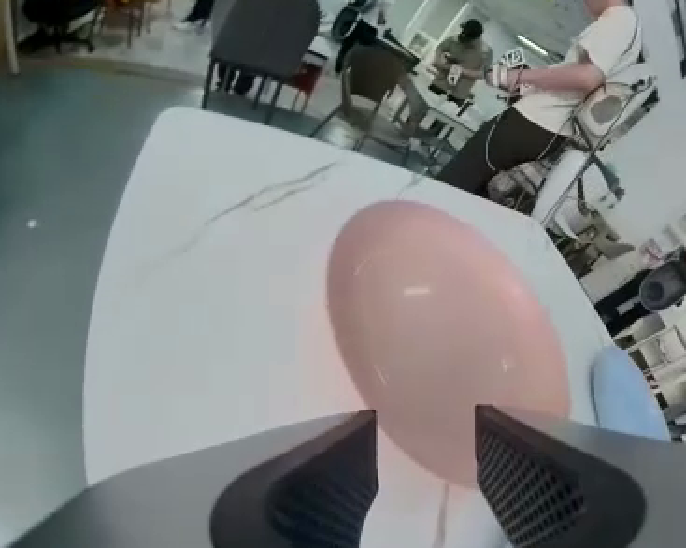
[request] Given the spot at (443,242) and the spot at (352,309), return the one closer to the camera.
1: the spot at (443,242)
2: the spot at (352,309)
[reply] 2
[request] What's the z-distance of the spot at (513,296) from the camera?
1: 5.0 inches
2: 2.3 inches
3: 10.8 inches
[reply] 3
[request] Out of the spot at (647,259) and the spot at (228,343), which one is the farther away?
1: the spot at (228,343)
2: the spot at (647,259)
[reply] 2
